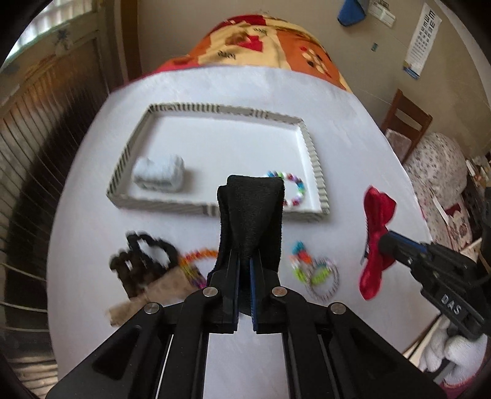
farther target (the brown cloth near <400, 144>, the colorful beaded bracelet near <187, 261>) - the brown cloth
